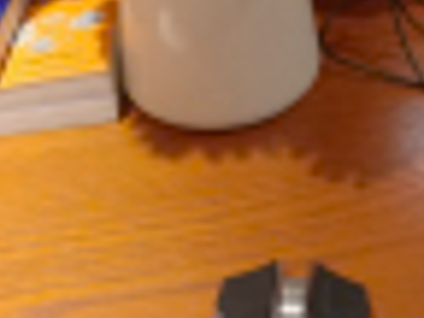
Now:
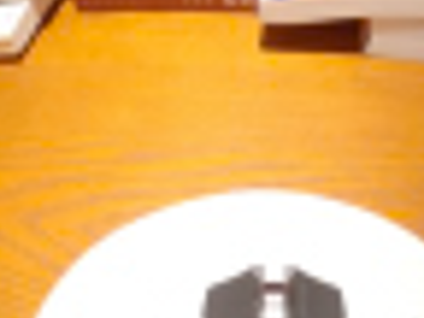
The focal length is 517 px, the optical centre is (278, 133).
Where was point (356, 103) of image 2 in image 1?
out of view
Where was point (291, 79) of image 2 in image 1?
out of view
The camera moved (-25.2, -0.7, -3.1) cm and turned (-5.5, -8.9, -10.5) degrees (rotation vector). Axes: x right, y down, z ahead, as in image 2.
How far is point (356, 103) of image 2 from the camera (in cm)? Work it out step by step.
Same point in image 1: out of view, so can't triangulate
Estimated depth ≈ 32.9 cm
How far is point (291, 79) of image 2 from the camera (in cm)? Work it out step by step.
Same point in image 1: out of view, so can't triangulate
Estimated depth ≈ 34.3 cm
